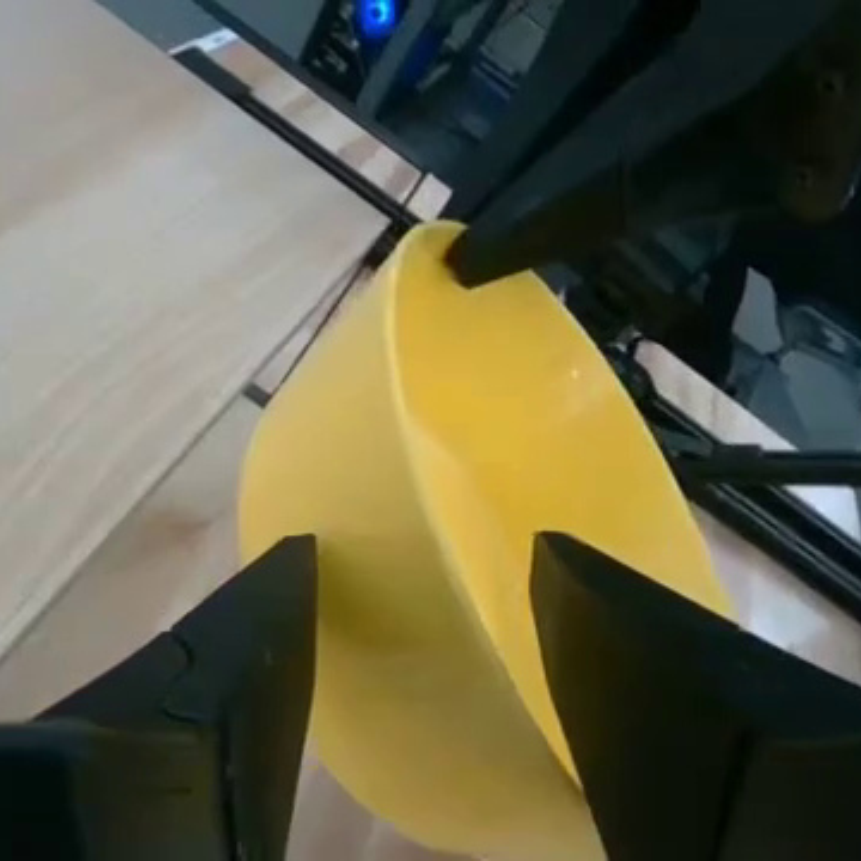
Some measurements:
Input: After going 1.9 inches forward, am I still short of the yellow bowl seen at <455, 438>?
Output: Yes.
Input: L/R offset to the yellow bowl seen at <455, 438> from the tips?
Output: 14 millimetres right, approximately.
